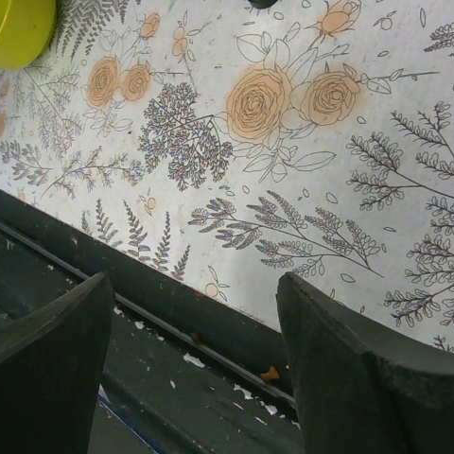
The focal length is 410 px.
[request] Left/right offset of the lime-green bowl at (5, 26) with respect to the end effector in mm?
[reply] 151 mm to the left
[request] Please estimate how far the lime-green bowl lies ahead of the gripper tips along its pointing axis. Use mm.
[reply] About 249 mm
